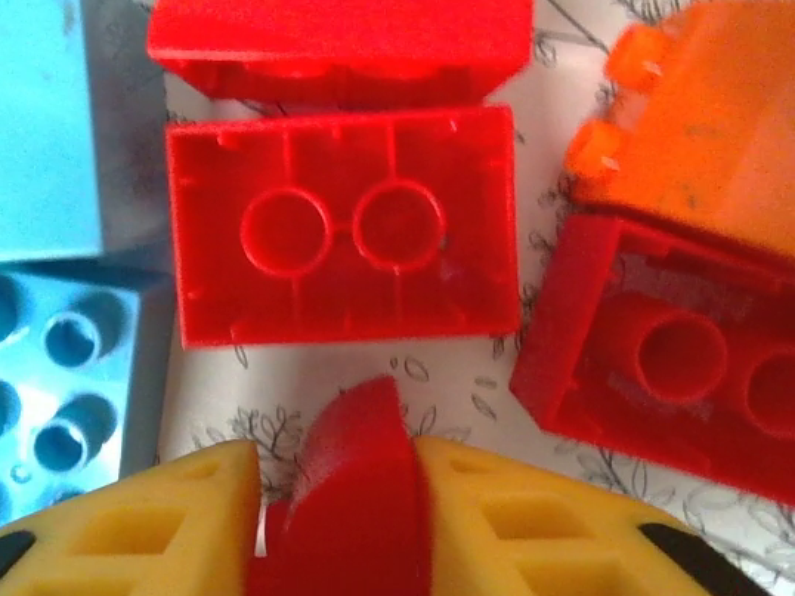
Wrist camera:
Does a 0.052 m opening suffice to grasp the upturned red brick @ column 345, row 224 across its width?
yes
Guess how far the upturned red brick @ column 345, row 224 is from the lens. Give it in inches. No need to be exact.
Somewhere near 3 in.
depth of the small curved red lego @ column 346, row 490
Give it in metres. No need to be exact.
Around 0.07 m.
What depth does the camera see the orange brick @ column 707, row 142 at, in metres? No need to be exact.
That's 0.08 m.
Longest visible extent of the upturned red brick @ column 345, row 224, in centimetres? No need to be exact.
close to 5 cm
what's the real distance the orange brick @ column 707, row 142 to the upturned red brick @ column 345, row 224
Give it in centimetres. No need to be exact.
Straight line: 5 cm.
